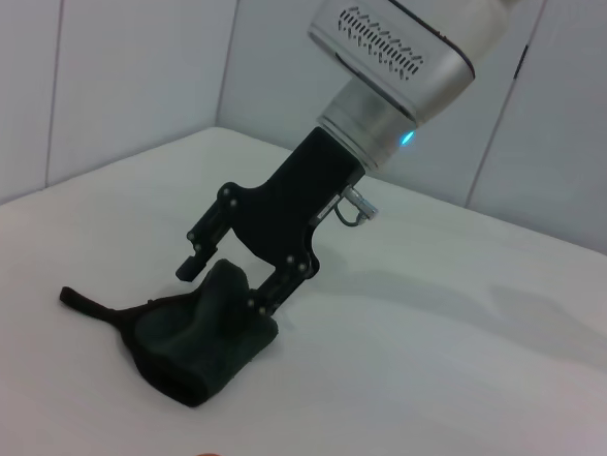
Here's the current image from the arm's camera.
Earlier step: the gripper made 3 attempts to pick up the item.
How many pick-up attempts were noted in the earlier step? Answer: The earlier step noted 3 attempts.
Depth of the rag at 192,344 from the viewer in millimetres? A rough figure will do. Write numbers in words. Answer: four hundred twelve millimetres
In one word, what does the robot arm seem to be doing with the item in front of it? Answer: Grasping
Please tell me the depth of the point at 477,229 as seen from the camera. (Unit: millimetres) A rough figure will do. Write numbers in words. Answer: eight hundred fourteen millimetres
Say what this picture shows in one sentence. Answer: A robot arm with a black gripper reaches down to a dark, soft-looking item on a white surface.
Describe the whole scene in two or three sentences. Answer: A silver and black robot arm comes in from the upper right, with a small blue light glowing on it. Its black gripper is at a crumpled dark item that has a strap-like piece sticking out to the left. The surface below is white and plain, and pale panelled walls stand behind it.
